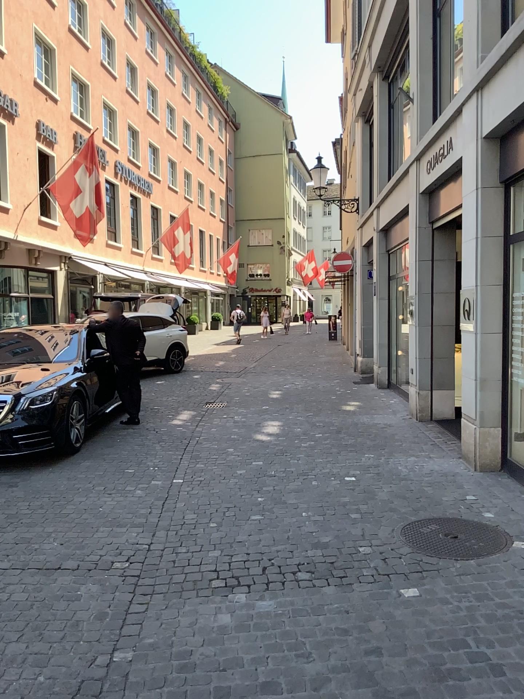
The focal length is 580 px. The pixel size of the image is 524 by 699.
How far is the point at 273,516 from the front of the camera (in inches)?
174

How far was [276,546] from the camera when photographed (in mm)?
3877

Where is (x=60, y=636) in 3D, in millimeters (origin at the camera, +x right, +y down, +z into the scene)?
(-1001, 1423, 2871)

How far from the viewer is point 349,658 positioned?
2633 millimetres

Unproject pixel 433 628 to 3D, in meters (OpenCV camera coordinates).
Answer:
(0.84, 1.37, 2.85)

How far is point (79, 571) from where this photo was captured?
11.7 feet

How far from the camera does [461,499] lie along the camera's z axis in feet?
15.2

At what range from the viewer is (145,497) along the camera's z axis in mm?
4871

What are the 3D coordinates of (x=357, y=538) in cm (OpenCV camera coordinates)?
(65, 130, 398)

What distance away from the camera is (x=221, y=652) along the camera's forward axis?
8.89 ft

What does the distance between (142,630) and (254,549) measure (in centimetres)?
108

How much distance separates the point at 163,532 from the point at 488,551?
2.18m

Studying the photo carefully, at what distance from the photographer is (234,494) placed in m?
4.92

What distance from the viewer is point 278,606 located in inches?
122
